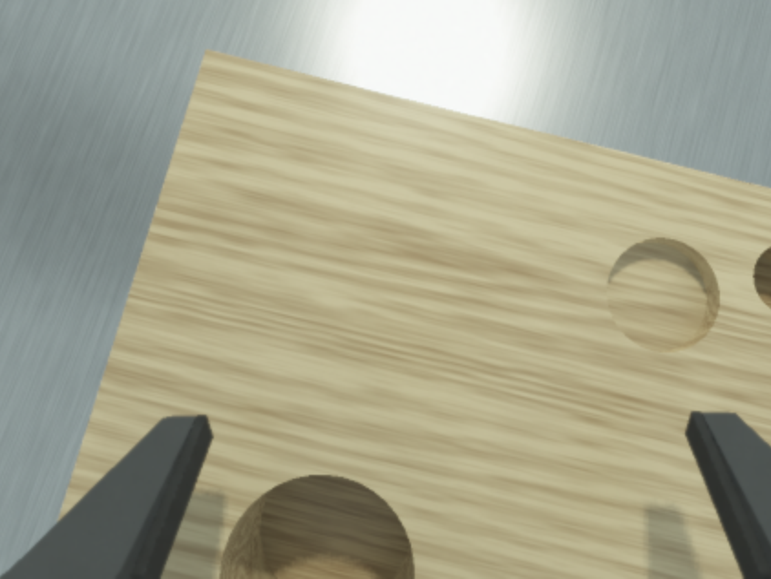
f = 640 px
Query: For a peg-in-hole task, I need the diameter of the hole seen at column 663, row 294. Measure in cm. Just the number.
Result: 3
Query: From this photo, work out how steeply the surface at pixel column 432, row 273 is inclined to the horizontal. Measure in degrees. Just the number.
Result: 0
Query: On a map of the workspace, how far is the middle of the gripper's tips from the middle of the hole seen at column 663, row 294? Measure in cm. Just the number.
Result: 6
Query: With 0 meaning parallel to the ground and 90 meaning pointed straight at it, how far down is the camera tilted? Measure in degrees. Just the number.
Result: 85
